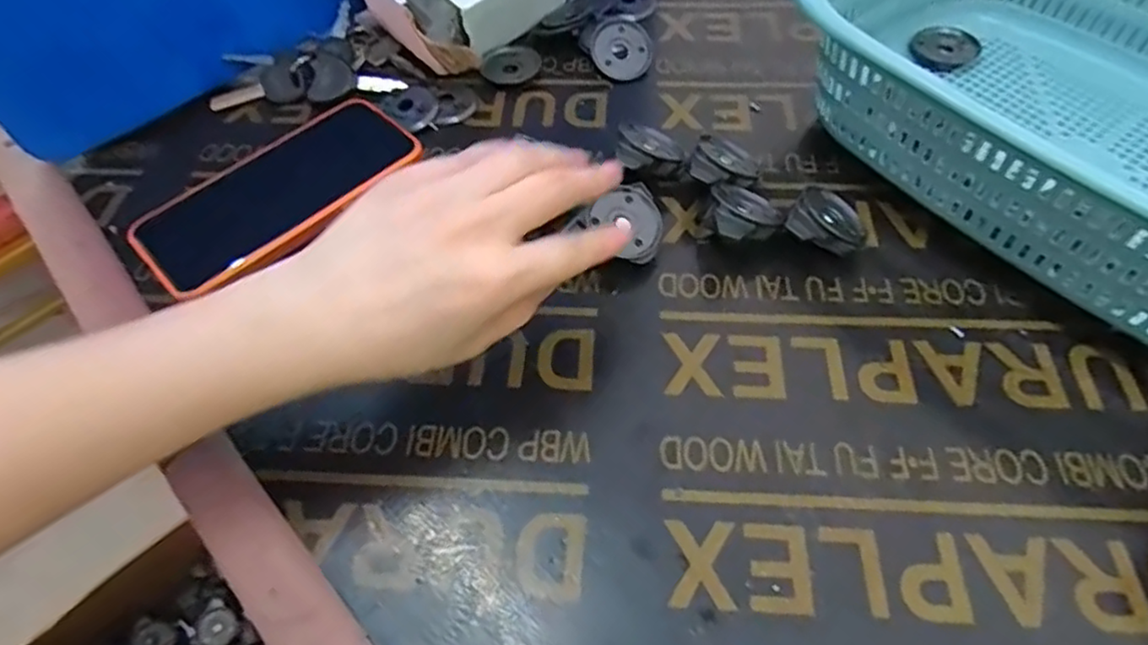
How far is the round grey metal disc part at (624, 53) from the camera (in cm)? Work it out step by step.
Edge pixels: (588, 49), (653, 49)
True size ~ 4.5 cm
Apparent size = 653 - 588 = 65 px
Focal length ~ 670 px
Depth = focal length * true size / apparent size = 670 * 4.5 / 65 = 46.4 cm
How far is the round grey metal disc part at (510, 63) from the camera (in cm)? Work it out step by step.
Edge pixels: (480, 66), (541, 66)
True size ~ 4.3 cm
Apparent size = 541 - 480 = 61 px
Depth = focal length * true size / apparent size = 670 * 4.3 / 61 = 47.2 cm
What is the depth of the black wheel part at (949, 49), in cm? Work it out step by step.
Edge pixels: (908, 49), (981, 49)
True size ~ 4.9 cm
Apparent size = 981 - 908 = 73 px
Depth = focal length * true size / apparent size = 670 * 4.9 / 73 = 45.0 cm
